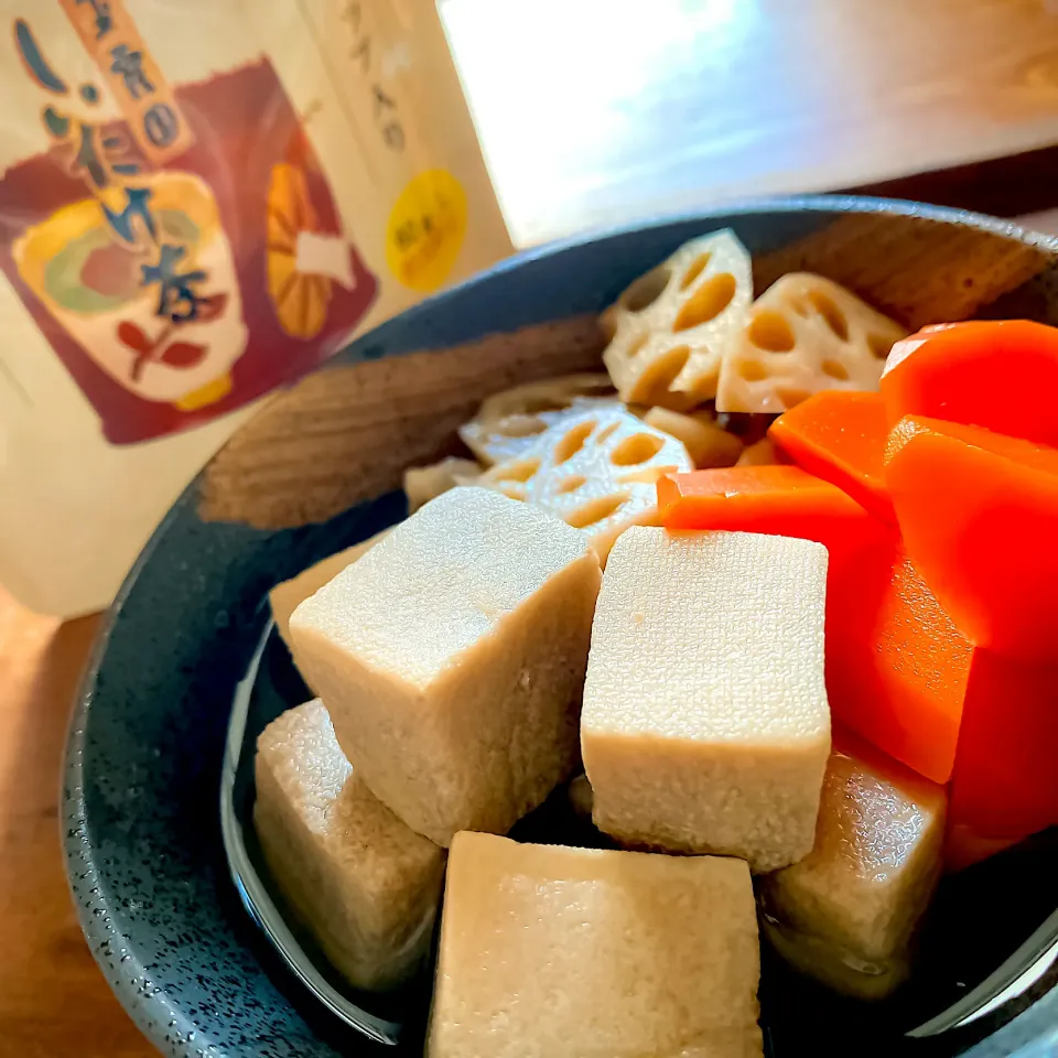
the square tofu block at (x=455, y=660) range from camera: 13.8cm
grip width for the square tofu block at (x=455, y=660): 2.9cm
